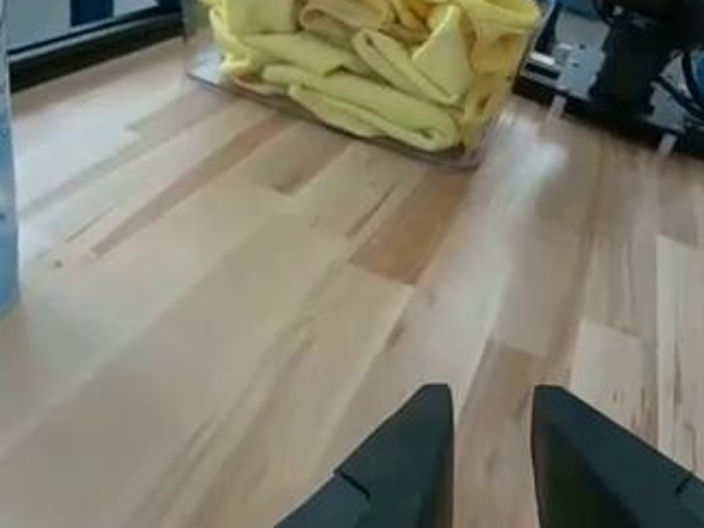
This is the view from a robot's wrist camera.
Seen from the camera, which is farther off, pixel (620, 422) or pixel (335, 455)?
Pixel (620, 422), by depth.
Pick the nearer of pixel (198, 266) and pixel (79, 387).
Pixel (79, 387), it seems.
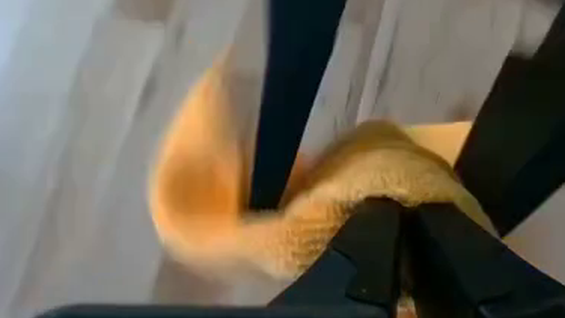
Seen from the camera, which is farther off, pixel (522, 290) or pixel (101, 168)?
Pixel (101, 168), by depth.
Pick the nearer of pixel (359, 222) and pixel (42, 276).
Pixel (359, 222), it seems.
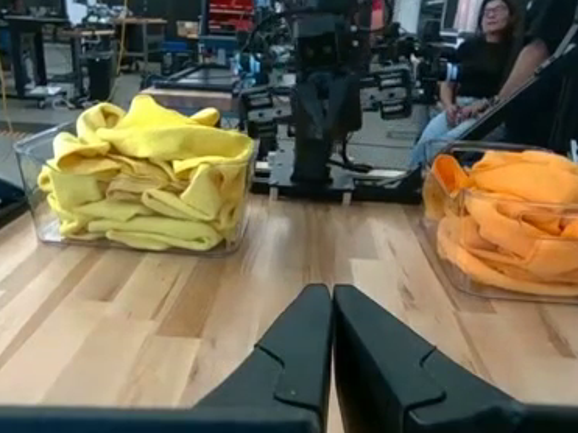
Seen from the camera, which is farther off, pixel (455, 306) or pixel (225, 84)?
Pixel (225, 84), by depth.
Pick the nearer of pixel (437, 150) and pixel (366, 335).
Pixel (366, 335), it seems.
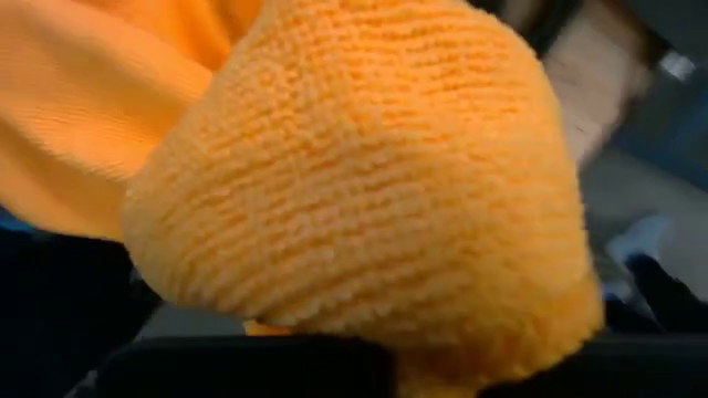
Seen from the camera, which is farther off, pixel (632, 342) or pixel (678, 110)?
Pixel (678, 110), by depth.
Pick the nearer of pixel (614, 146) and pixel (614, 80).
Pixel (614, 80), it seems.
